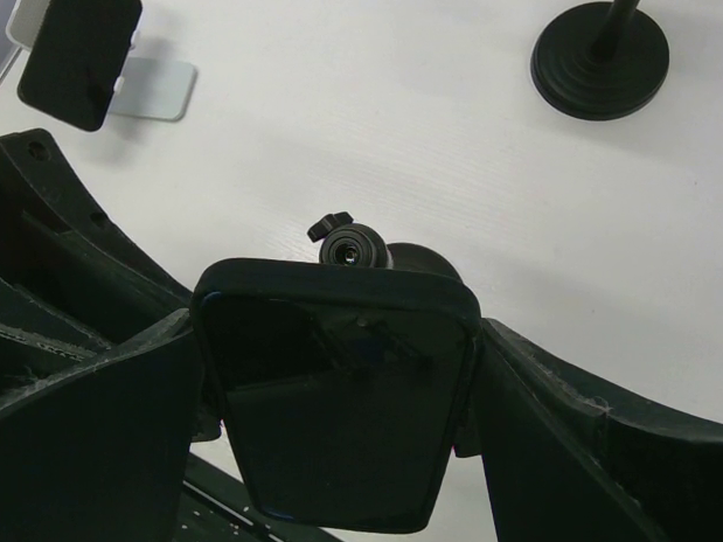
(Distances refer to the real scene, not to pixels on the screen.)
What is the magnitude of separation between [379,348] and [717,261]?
0.393m

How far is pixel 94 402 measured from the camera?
0.080m

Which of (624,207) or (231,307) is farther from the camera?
(624,207)

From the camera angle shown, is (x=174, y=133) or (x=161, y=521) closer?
(x=161, y=521)

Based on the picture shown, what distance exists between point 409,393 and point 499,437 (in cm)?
2.5

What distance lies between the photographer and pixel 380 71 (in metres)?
0.483

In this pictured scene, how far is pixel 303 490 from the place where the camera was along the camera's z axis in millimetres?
155

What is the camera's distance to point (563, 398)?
0.086 m

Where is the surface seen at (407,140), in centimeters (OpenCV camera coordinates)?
(4.2, -11.9, 46.2)

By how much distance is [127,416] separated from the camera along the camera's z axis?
89 millimetres

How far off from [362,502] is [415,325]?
0.072 metres

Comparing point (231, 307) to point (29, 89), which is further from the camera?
point (29, 89)

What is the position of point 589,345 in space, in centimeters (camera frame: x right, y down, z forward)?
(17.9, 5.8, 40.1)

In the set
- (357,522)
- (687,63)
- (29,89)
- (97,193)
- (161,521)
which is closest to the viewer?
(161,521)

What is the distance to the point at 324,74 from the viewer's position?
19.35 inches

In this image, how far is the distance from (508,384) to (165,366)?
74 millimetres

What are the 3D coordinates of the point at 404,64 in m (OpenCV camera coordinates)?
(0.041, -0.198, 0.481)

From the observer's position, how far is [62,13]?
42.6cm

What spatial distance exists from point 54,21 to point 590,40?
46.7 centimetres

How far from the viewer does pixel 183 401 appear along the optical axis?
0.121 m

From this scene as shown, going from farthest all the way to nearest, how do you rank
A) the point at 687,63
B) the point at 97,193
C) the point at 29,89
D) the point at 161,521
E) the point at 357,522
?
the point at 97,193
the point at 687,63
the point at 29,89
the point at 357,522
the point at 161,521

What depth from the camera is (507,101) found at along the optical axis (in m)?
0.458

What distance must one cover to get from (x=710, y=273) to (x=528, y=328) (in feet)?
0.481
